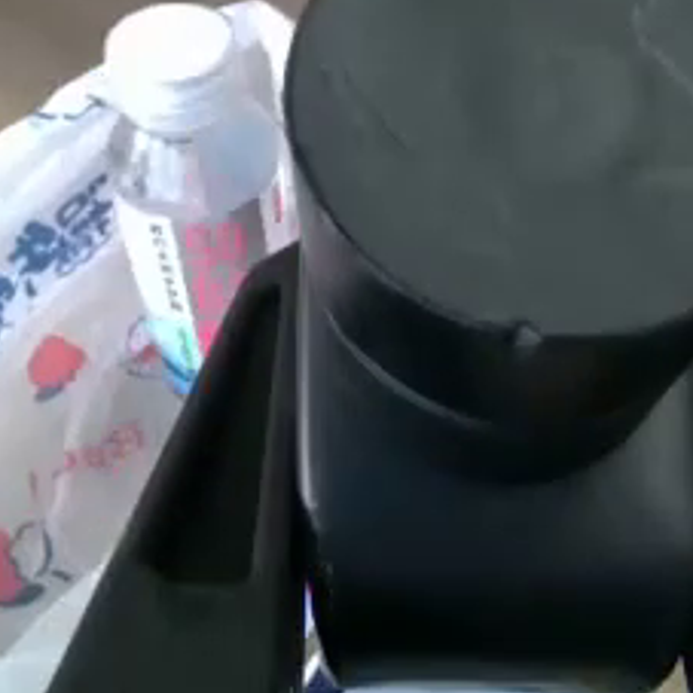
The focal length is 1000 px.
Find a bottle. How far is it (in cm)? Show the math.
Pixel: (193, 138)
Opposite edges: (118, 206), (272, 185)
Size in the image = sqrt((272 - 118)^2 + (206 - 185)^2) = 155 px
True size: about 5.0 cm
Depth = focal length * true size / size in the image = 1000 * 5.0 / 155 = 32.3 cm
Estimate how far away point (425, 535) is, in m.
0.084
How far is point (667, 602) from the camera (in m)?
0.084
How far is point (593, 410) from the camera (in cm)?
6.8
